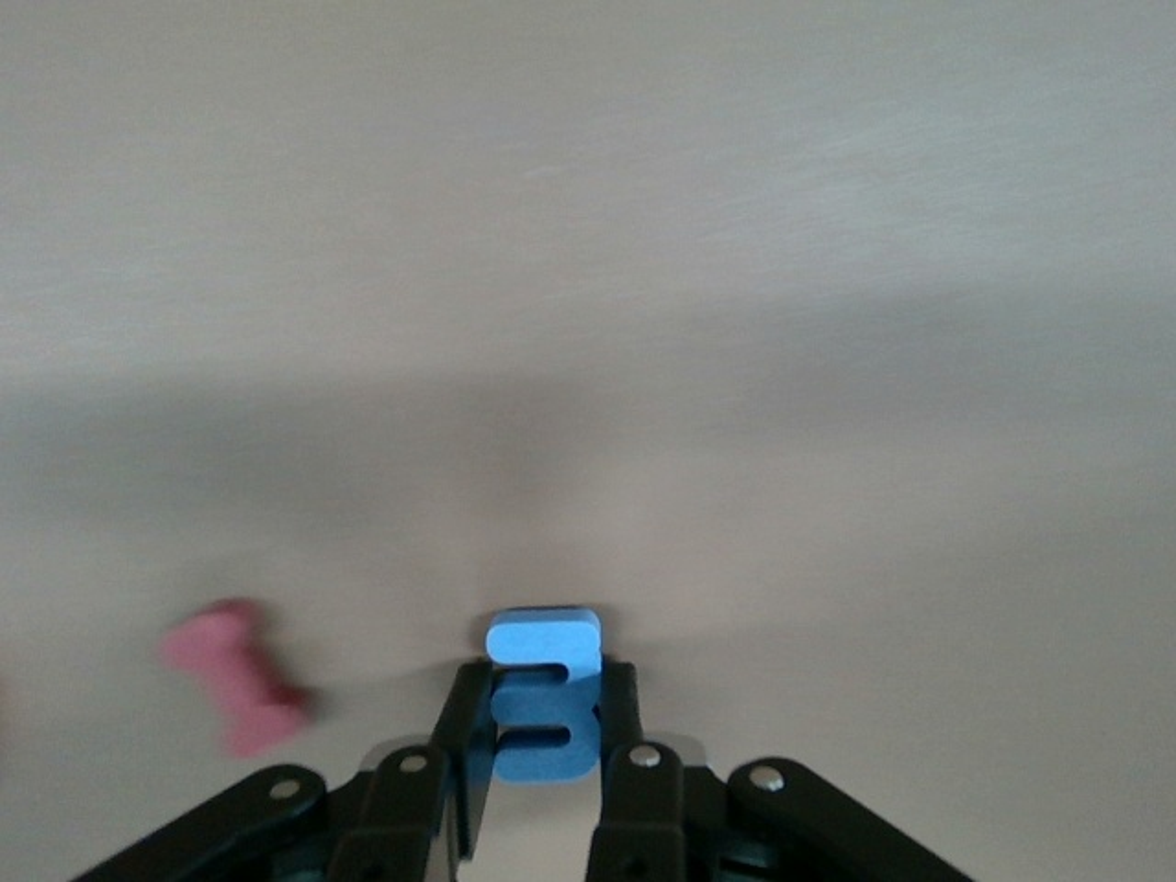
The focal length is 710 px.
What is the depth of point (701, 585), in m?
0.16
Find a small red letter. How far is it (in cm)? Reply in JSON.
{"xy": [236, 673], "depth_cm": 15.2}
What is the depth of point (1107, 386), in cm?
16.2
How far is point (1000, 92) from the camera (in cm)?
15.0
